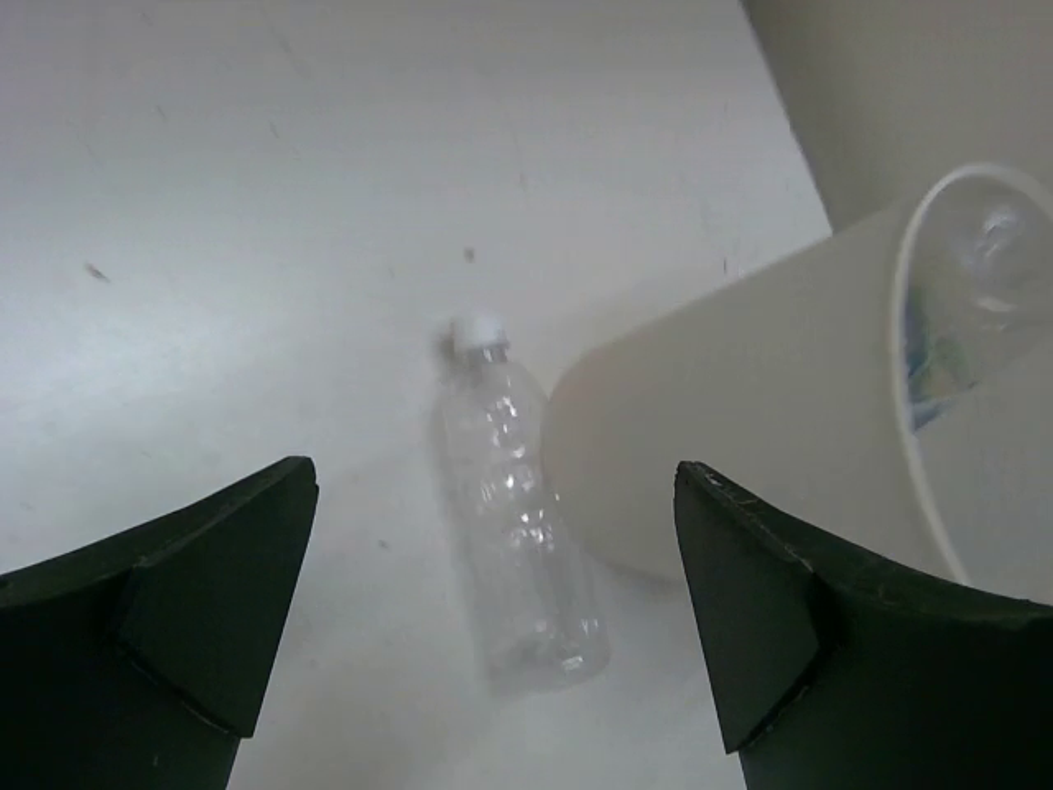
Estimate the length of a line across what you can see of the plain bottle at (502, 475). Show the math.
True span ≈ 23.8 cm
Edges: (463, 318), (555, 687)
Apparent span = sqrt((555 - 463)^2 + (687 - 318)^2) = 380 px
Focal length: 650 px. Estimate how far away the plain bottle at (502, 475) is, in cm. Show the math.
Depth = focal length * true span / apparent span = 650 * 23.8 / 380 = 40.7 cm
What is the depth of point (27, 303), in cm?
29.8
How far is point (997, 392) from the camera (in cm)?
33.2
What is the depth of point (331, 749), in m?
0.333
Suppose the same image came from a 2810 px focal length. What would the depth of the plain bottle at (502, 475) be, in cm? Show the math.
Depth = focal length * true span / apparent span = 2810 * 23.8 / 380 = 176.0 cm
